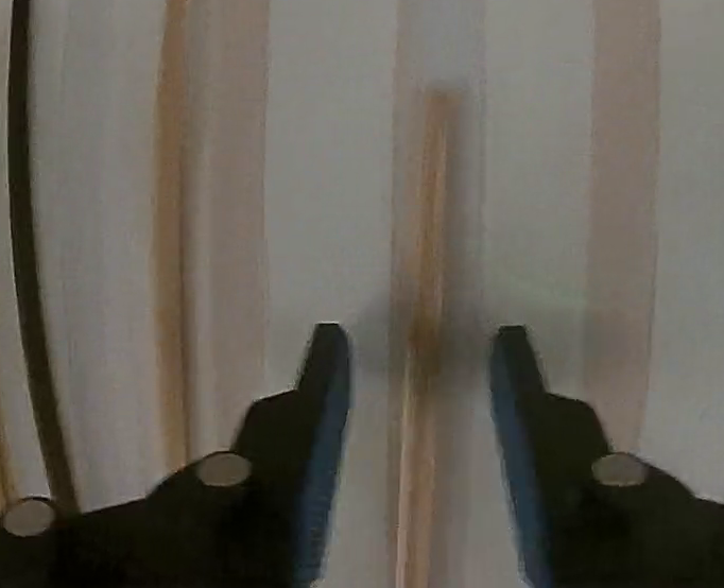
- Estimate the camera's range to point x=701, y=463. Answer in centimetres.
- 12.2 centimetres.
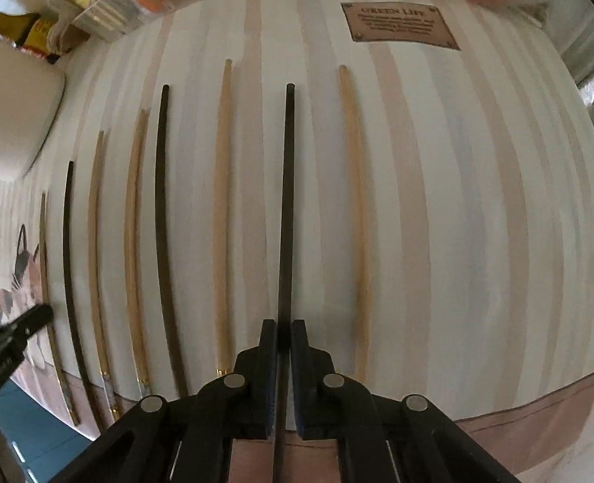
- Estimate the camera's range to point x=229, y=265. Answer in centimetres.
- 13.0 centimetres.
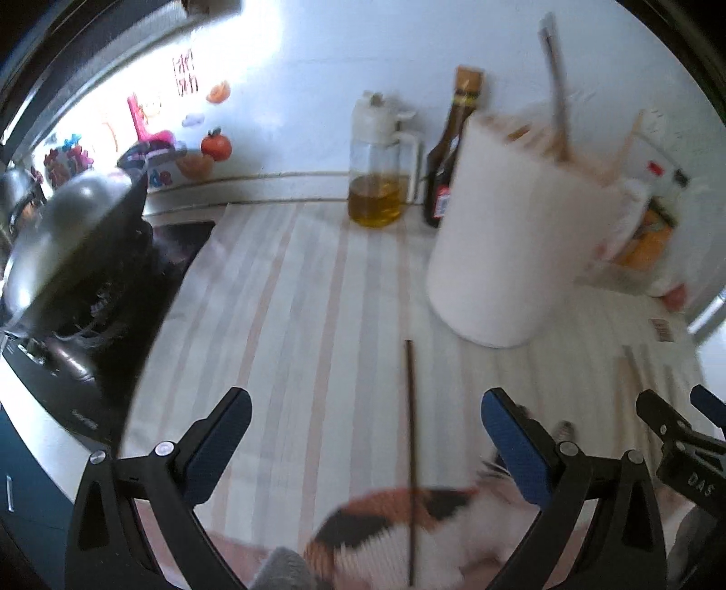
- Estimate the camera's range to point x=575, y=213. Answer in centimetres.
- 13.7 centimetres.
